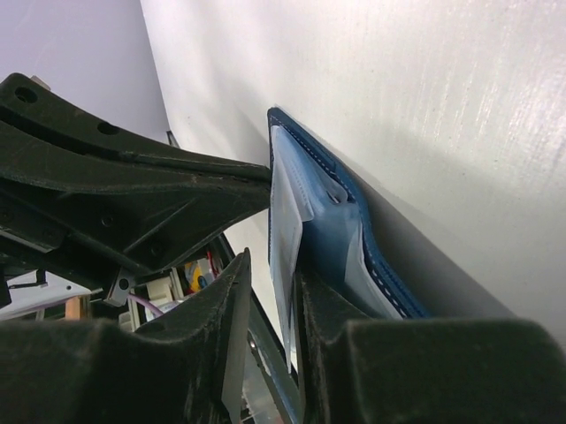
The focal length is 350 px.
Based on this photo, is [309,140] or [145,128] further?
[145,128]

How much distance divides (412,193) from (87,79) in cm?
67.3

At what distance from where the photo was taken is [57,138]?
14.7 cm

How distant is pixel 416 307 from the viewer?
90mm

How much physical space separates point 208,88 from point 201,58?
0.02 metres

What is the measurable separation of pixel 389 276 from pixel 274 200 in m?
0.07

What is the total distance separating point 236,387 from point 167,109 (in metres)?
0.57

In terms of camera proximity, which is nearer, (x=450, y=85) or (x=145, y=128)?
(x=450, y=85)

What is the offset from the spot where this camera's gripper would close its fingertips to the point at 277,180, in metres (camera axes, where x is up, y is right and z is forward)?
(0.033, 0.003, -0.005)

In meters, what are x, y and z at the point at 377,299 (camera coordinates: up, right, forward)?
(-0.024, 0.026, 0.099)

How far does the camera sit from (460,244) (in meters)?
0.08

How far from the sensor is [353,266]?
0.359 ft

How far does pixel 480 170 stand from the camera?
6.9cm

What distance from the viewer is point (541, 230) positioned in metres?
0.06

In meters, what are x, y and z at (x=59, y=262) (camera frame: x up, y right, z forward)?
(-0.023, -0.108, 0.164)

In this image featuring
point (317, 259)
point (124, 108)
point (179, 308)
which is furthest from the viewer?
point (124, 108)

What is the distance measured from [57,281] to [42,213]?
13.19 inches

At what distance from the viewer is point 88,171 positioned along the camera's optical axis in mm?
142

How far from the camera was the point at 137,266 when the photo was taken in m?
0.18

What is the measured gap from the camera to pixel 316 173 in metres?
0.12

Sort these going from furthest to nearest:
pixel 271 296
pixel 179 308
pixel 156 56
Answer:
pixel 156 56 → pixel 271 296 → pixel 179 308

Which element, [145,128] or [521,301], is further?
[145,128]

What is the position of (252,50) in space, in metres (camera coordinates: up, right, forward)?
(0.077, -0.016, 0.164)

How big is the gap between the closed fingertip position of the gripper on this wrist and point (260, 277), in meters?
0.14

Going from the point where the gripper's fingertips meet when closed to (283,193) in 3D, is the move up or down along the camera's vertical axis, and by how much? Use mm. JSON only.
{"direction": "up", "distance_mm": 28}

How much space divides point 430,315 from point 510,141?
0.05 metres

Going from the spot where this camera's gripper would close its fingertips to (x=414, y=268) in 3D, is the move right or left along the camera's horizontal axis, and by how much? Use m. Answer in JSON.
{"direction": "right", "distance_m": 0.042}
